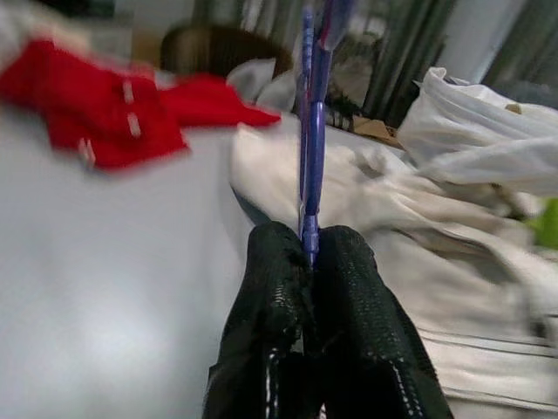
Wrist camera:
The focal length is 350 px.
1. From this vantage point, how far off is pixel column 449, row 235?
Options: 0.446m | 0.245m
0.245m
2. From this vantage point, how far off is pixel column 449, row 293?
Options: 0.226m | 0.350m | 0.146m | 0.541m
0.226m
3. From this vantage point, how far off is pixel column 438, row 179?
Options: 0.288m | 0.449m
0.288m
